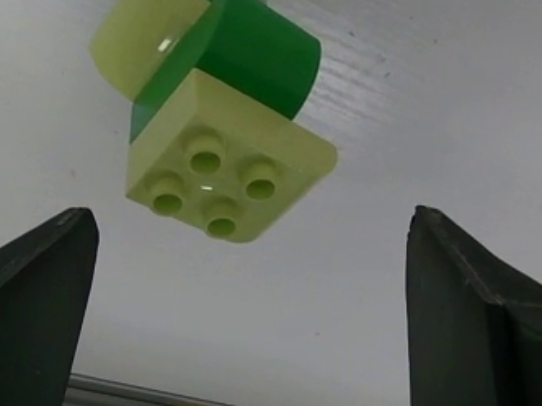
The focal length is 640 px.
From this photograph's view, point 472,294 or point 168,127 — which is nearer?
point 472,294

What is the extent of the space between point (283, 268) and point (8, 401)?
0.21 m

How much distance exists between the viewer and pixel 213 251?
0.29 m

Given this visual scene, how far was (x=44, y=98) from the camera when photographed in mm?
223

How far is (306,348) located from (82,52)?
0.21 metres

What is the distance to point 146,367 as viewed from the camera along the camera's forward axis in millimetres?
359

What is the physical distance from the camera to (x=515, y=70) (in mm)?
237

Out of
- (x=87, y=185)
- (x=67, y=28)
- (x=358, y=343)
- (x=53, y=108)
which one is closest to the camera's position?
(x=67, y=28)

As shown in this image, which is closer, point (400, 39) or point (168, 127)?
point (168, 127)

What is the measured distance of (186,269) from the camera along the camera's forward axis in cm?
30.1

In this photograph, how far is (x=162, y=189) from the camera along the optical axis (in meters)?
0.15

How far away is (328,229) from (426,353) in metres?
0.17

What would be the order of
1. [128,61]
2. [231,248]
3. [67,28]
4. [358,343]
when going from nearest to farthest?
1. [128,61]
2. [67,28]
3. [231,248]
4. [358,343]

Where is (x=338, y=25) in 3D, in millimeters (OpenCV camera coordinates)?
(23, -60, 215)

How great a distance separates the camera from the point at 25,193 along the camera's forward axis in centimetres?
25.4

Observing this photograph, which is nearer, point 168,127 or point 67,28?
point 168,127

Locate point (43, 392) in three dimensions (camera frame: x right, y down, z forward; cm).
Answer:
(-4.2, 3.5, 12.0)

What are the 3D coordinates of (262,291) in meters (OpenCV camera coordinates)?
(-0.005, 0.043, 0.319)

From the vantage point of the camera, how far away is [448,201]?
286mm

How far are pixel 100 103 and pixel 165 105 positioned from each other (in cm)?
8.0

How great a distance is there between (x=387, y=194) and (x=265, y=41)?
13.6 cm

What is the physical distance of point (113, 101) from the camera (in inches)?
8.92
